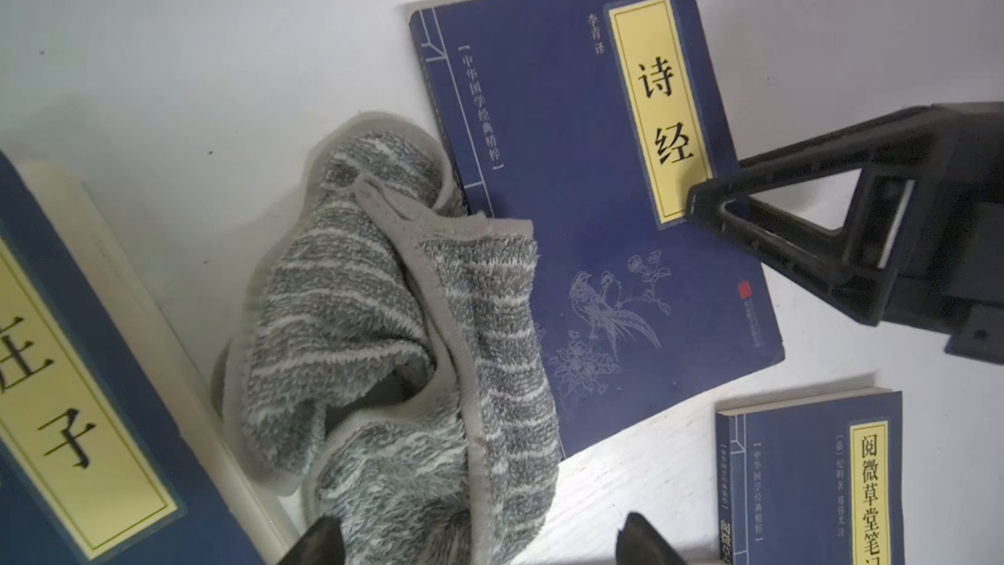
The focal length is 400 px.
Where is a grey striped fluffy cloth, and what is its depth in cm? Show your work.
Position in the image: (388, 403)
Opposite edges: (249, 290), (559, 453)
Size in the image = sqrt((559 - 249)**2 + (453 - 290)**2) = 350 px
Physical size ~ 12.1 cm
Distance from the camera = focal length * physical size / size in the image = 400 * 12.1 / 350 = 13.8 cm
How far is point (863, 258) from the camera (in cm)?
15.4
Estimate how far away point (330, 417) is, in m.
0.132
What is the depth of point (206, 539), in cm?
12.4
